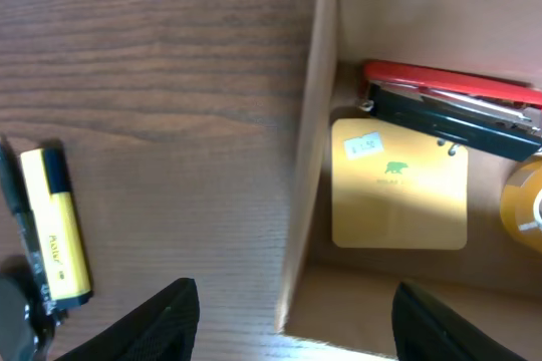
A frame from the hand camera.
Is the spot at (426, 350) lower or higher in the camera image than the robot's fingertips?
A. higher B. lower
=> B
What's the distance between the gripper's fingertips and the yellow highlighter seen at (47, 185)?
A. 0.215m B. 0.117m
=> A
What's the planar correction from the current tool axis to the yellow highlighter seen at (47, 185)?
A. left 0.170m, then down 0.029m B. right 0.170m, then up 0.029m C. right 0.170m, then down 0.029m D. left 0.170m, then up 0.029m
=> A
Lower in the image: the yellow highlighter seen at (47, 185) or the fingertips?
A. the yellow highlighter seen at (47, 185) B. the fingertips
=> B
